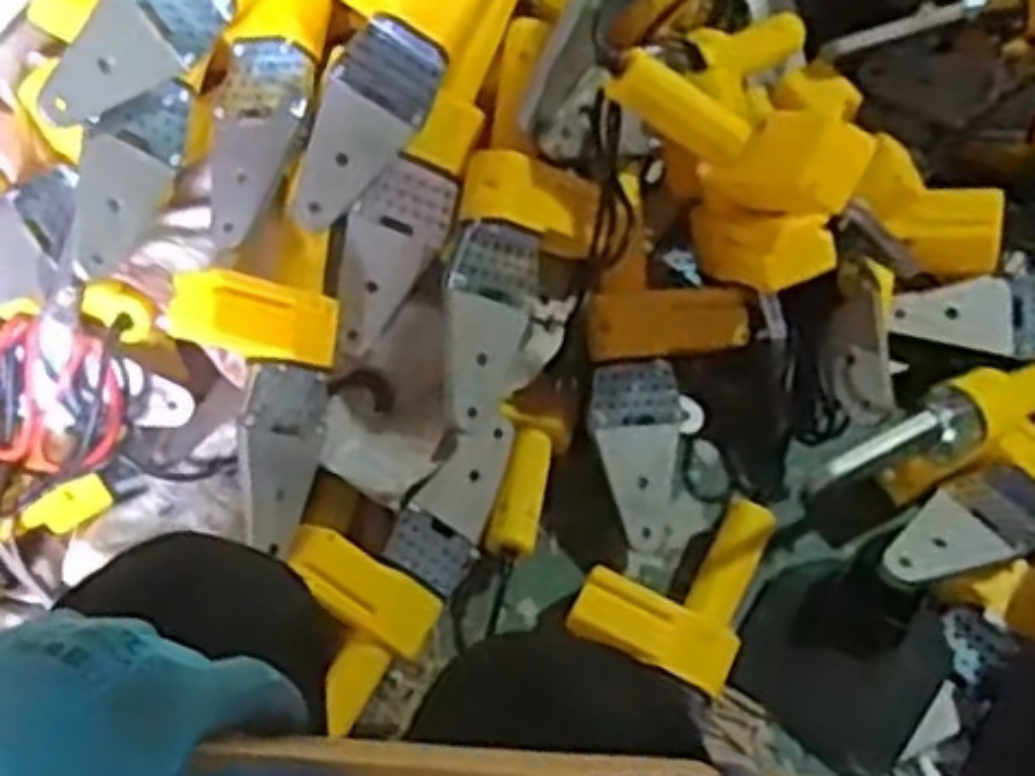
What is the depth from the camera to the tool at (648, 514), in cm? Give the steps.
Edge pixels: (667, 364), (639, 663)
Actual size across the line of sight ≈ 21.5 cm
Apparent size = √((667 − 639)² + (663 − 364)²) = 300 px
Focal length ≈ 1270 px
Distance = focal length × actual size ÷ apparent size = 1270 × 21.5 ÷ 300 = 91.0 cm
